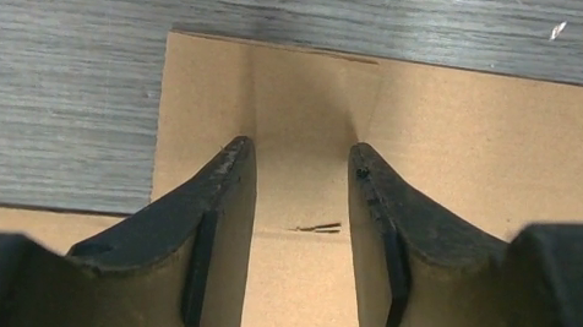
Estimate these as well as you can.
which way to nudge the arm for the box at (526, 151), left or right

Right!

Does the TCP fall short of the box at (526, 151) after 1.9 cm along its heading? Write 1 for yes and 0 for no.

0

